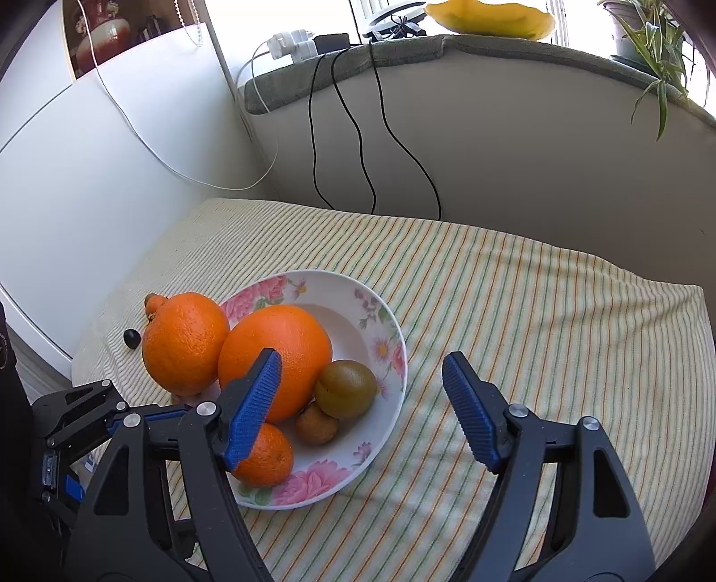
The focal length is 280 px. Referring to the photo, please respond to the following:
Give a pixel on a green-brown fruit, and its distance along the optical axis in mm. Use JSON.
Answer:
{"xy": [345, 389], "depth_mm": 133}

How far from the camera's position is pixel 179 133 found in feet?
1.315

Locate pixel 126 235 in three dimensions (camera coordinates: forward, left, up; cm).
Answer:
(37.4, 43.2, 8.9)

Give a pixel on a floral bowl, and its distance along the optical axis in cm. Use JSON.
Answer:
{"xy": [394, 322], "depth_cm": 16.9}

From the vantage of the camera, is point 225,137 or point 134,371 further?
point 225,137

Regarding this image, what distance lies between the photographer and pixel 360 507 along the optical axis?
0.398ft

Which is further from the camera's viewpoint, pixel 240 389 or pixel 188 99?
pixel 188 99

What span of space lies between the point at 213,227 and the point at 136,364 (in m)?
0.247

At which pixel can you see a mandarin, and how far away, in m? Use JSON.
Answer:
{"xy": [264, 456], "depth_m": 0.113}

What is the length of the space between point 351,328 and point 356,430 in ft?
0.241

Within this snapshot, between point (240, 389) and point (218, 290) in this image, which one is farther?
point (218, 290)

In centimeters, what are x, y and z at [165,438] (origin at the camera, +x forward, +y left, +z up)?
(6.0, 6.0, -4.8)

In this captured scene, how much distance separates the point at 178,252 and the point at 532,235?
566 millimetres

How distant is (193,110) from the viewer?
404mm

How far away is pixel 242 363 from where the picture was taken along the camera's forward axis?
13.5 centimetres

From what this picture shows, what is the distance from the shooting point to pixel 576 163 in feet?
0.820

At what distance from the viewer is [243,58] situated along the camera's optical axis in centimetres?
42.6

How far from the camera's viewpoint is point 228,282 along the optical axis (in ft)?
0.951

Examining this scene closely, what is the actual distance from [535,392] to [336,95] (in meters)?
0.444

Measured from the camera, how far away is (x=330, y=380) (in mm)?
137
